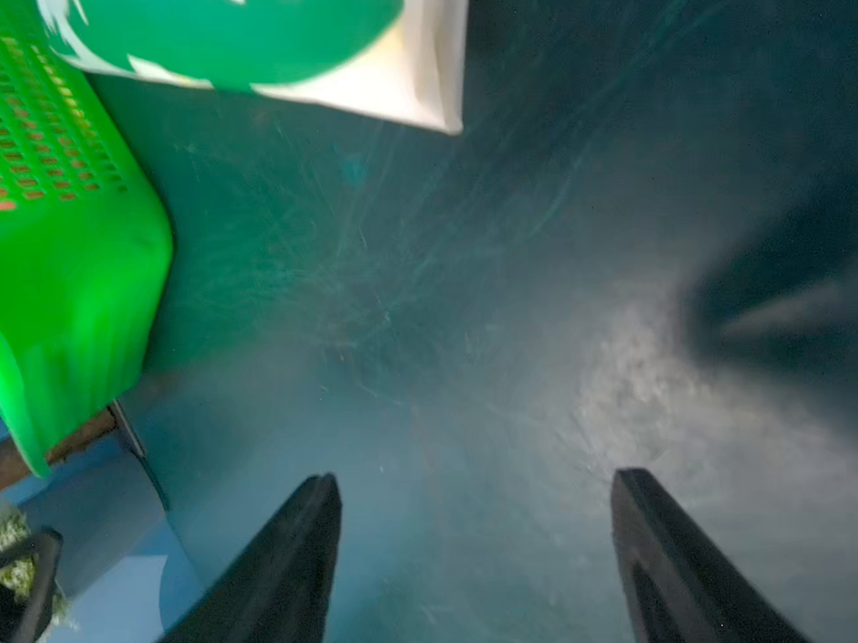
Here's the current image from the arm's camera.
Would the hand remain short of the bright green perforated plastic basket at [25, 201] following a 20 centimetres forward move along its axis? Reply YES or NO.
NO
left/right + up/down from the tool axis to the bright green perforated plastic basket
(in centimeters)
Correction is 20.9 centimetres to the left and 1.8 centimetres up.
